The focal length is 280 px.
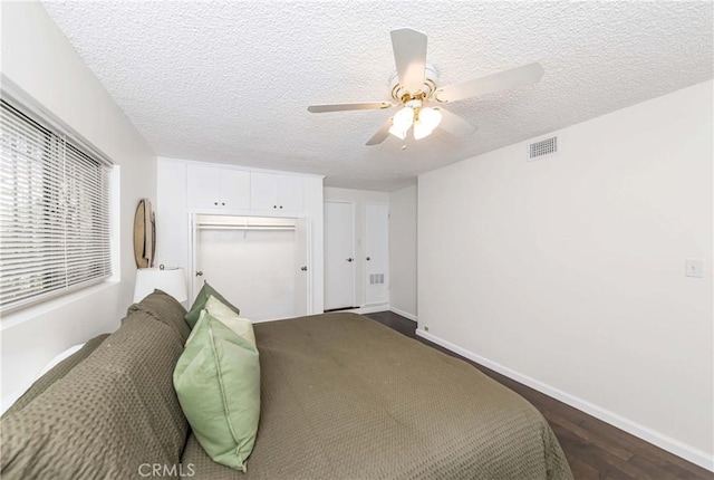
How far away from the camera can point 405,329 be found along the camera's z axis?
4.20 metres

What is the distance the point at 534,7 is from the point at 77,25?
1911mm

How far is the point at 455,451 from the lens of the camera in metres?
1.04

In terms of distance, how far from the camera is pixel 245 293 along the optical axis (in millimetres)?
3918

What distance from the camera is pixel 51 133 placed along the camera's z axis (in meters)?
1.25

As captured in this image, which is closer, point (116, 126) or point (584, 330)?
point (116, 126)

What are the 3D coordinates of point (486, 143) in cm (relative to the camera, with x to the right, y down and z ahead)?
(124, -92, 270)

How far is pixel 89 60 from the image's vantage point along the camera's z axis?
144 cm

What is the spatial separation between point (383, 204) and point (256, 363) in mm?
4283

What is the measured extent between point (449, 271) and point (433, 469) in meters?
2.67

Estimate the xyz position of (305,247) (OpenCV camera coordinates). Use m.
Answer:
(-0.70, 0.10, 3.84)

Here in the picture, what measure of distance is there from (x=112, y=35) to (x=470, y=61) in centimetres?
170

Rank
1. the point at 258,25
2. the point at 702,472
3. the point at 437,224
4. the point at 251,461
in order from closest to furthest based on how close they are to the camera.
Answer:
the point at 251,461 < the point at 258,25 < the point at 702,472 < the point at 437,224

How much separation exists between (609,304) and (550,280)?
1.39 ft

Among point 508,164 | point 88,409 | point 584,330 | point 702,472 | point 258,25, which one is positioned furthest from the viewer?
point 508,164

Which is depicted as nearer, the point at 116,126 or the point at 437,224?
the point at 116,126

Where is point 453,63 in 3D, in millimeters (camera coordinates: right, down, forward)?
(504, -924, 1478)

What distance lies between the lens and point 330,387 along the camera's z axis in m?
1.42

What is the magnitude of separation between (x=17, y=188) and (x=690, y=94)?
3428 mm

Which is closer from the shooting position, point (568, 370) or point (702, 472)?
point (702, 472)

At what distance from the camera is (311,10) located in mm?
1137

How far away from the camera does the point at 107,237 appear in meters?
1.82

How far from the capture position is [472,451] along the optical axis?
3.49 feet
